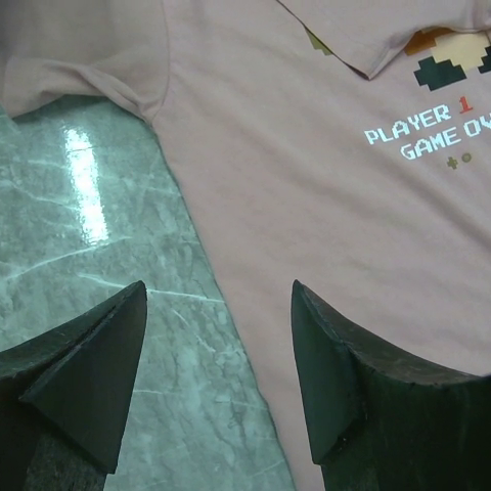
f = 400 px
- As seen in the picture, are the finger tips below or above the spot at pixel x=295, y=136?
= below
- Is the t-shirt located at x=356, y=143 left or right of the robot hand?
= right
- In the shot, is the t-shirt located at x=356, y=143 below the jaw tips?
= no
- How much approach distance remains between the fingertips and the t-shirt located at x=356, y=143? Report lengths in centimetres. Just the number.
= 19.0
